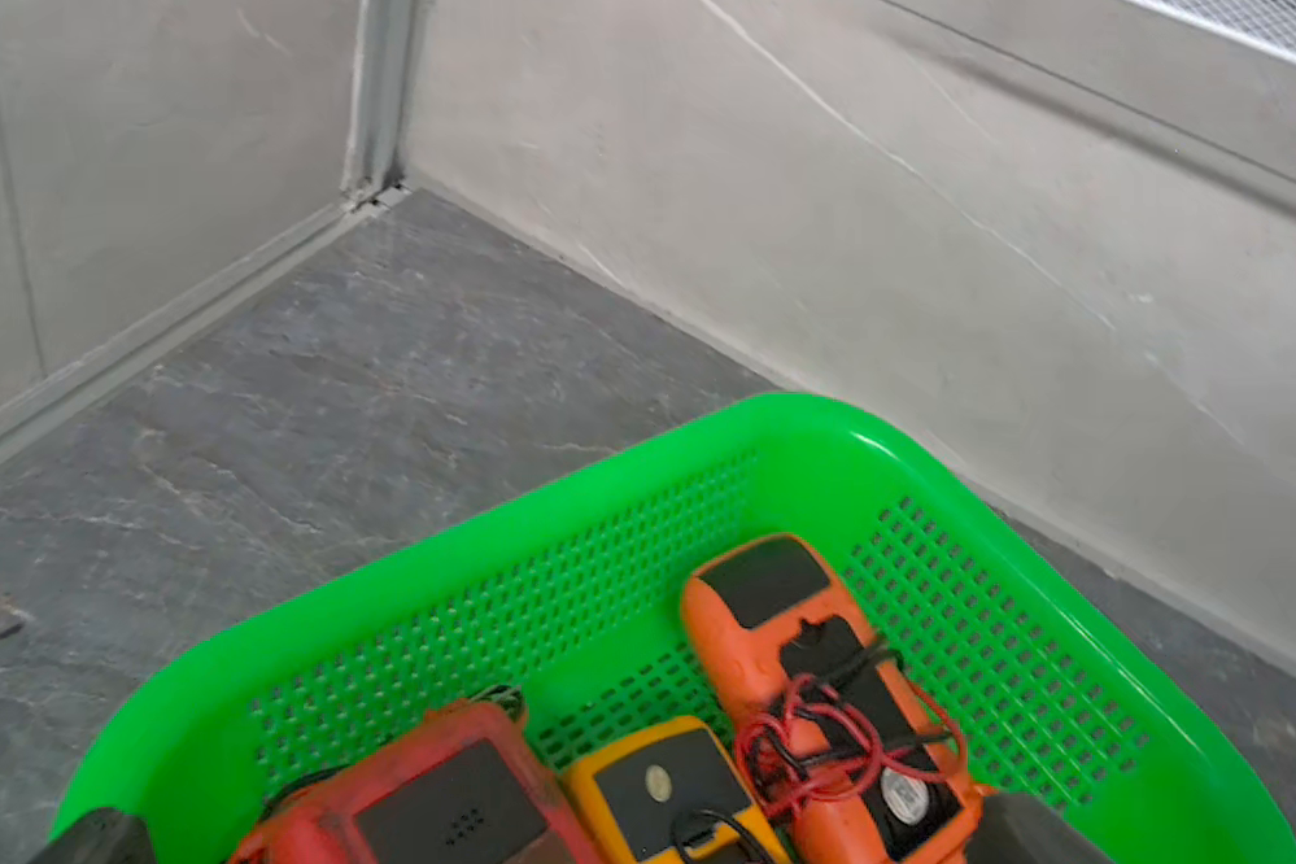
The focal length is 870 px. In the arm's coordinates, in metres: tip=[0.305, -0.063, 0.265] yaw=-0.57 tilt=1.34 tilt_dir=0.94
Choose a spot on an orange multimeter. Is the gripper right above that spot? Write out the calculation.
Orange multimeter: pixel (852, 762)
Going straight down, the gripper lands: below the picture
Offset right in the picture ≈ 0.167 m
Offset up in the picture ≈ 0.123 m
Picture right, in the arm's axes = (cos(yaw), sin(yaw)) = (cos(-0.57), sin(-0.57)) = (0.842, -0.540)
Picture up, in the arm's axes = (-sin(yaw), cos(yaw)) = (0.540, 0.842)
Move = offset right × picture right + offset up × picture up = 0.167 × (0.842, -0.540) + 0.123 × (0.540, 0.842) = (0.207, 0.013) m
Target = tip + move = (0.305, -0.063) + (0.207, 0.013) = (0.512, -0.050) m
Length of the move = √(0.207² + 0.013²) = 0.207 m
Lined up (within 0.02 m)? 0.207 ≥ 0.02, so no
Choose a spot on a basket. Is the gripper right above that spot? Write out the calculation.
Basket: pixel (532, 600)
Going straight down, the gripper lands: below the picture
Offset right in the picture ≈ 0.039 m
Offset up in the picture ≈ 0.167 m
Picture right, in the arm's axes = (cos(yaw), sin(yaw)) = (cos(-0.57), sin(-0.57)) = (0.842, -0.540)
Picture up, in the arm's axes = (-sin(yaw), cos(yaw)) = (0.540, 0.842)
Move = offset right × picture right + offset up × picture up = 0.039 × (0.842, -0.540) + 0.167 × (0.540, 0.842) = (0.123, 0.120) m
Target = tip + move = (0.305, -0.063) + (0.123, 0.120) = (0.428, 0.057) m
Length of the move = √(0.123² + 0.120²) = 0.172 m
Lined up (within 0.02 m)? 0.172 ≥ 0.02, so no
